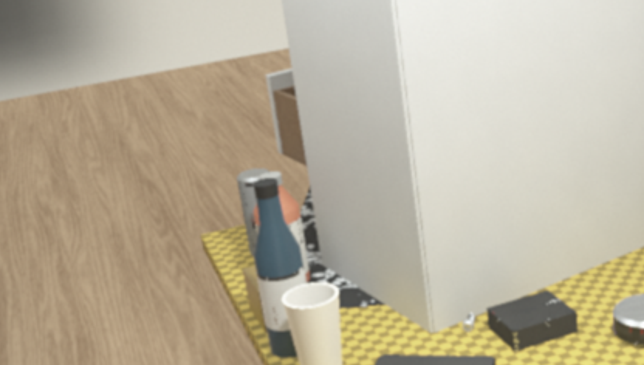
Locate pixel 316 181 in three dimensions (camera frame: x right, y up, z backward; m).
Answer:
(-0.008, 0.001, -1.581)

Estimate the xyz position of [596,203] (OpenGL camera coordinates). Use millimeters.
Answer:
(384, -29, -1474)

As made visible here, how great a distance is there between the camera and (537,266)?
1450mm

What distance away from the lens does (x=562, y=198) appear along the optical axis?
144.2 cm

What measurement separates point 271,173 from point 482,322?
380mm

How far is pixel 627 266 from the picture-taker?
1.49 metres

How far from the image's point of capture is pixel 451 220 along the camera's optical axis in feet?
4.46

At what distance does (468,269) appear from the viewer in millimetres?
1392

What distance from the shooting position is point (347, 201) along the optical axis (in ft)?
4.94

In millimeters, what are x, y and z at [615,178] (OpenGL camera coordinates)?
(412, 6, -1480)

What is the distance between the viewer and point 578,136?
1.43 metres

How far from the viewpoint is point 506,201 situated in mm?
1396

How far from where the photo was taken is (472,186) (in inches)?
53.68
